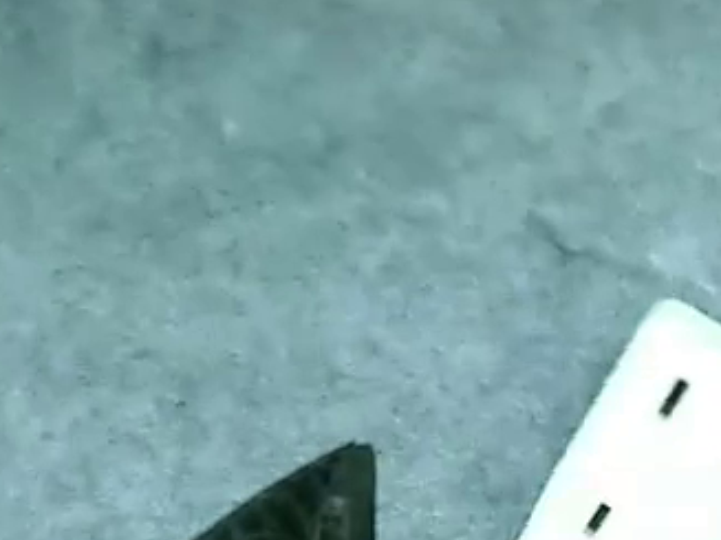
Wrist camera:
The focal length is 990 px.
1. The grey carpet at (162, 98) — depth? Answer in a sentence.
It's about 163 mm away.
2. How far back from the spot at pixel (662, 217) is the spot at pixel (241, 206) along the optical axis? Tell me briefly.
by 22 mm
3. Please give distance of the grey carpet at (162, 98) from the spot at pixel (662, 217). Answer in a sentence.
They're about 81 mm apart.
4. What is the depth value of the spot at pixel (406, 463)? Tell me briefly.
160 mm, roughly.
5. depth from camera for the spot at pixel (592, 397)
Tell me briefly.
About 147 mm from the camera.
